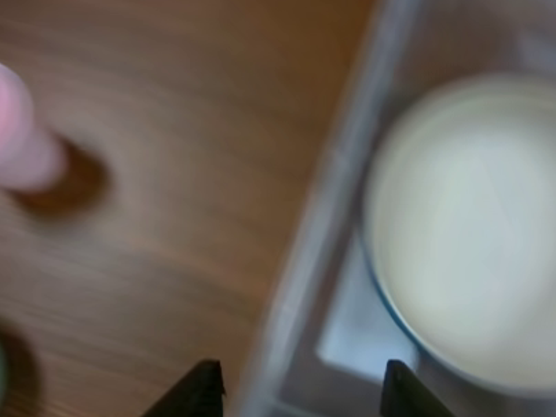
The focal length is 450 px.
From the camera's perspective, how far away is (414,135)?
31.3 centimetres

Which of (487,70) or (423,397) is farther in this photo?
(487,70)

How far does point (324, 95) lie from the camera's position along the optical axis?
39.0cm

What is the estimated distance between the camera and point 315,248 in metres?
0.355

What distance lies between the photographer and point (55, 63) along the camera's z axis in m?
0.393

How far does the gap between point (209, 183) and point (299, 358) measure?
0.155 metres

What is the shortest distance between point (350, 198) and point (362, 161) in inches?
1.37

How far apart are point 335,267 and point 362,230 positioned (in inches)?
1.49

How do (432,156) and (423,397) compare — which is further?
(432,156)

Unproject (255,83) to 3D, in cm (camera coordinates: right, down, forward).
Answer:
(-1.9, -10.8, 39.2)

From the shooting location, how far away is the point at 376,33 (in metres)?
0.407

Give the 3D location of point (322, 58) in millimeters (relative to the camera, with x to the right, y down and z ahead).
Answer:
(41, -133, 400)

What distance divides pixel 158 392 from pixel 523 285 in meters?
0.280

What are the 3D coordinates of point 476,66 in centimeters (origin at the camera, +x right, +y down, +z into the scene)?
(18.3, -13.0, 40.1)

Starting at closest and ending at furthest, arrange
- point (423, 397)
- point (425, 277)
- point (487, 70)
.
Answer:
point (423, 397), point (425, 277), point (487, 70)

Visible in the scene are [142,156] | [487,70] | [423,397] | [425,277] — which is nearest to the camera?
[423,397]

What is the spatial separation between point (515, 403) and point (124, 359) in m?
0.298

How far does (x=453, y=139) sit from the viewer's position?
32.8cm

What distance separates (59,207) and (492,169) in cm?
33.8

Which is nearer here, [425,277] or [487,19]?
[425,277]

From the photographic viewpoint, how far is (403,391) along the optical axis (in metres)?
0.075

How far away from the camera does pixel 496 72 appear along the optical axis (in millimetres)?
400

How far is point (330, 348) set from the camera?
335mm
